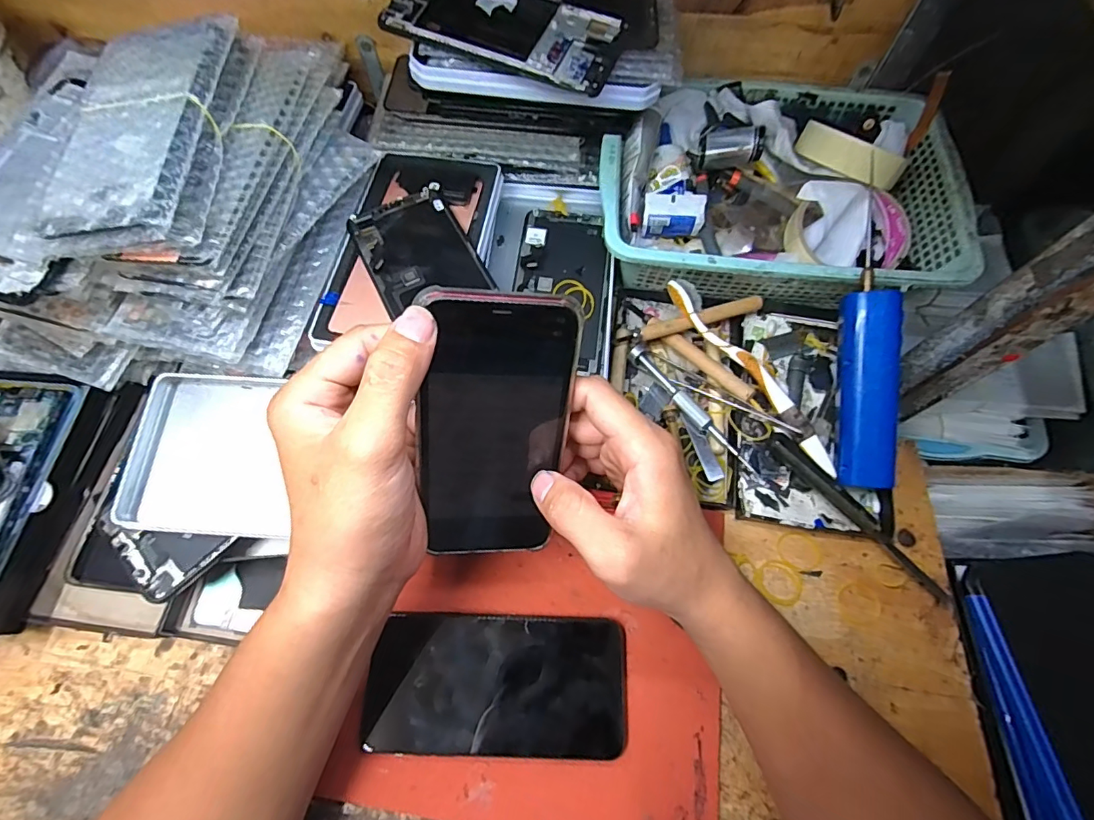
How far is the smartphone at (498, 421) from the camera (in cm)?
25.7
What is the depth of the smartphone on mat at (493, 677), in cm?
30.6
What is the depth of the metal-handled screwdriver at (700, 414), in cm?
37.1
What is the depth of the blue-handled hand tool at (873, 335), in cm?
34.1
